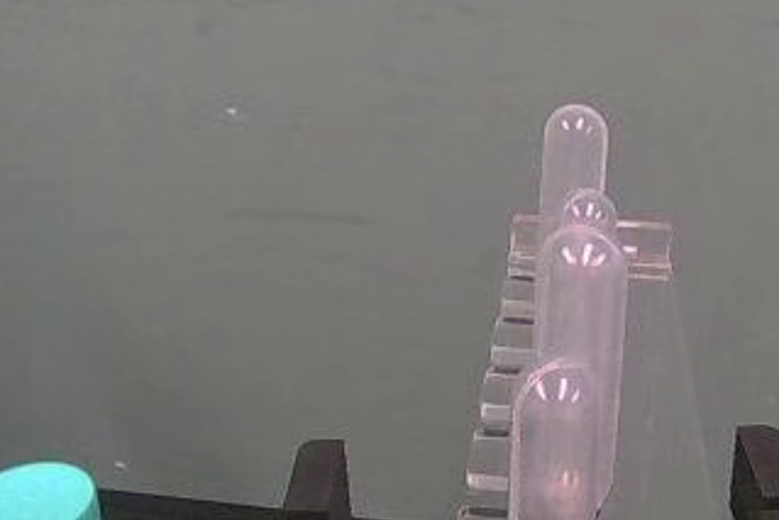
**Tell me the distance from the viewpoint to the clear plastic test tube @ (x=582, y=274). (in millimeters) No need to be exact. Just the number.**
124

